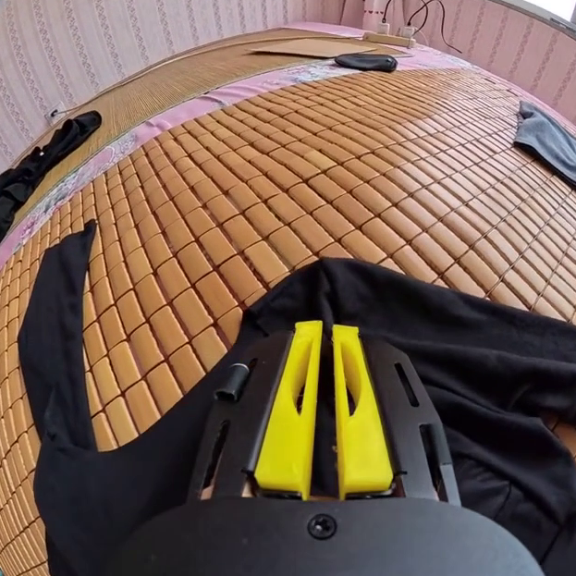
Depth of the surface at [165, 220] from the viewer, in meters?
0.278 meters

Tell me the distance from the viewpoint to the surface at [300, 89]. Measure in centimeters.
44.1 centimeters

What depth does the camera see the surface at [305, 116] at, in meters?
0.368 meters

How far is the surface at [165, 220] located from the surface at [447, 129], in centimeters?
43.2 centimeters

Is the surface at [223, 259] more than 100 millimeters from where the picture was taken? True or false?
True

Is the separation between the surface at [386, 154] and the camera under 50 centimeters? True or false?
True

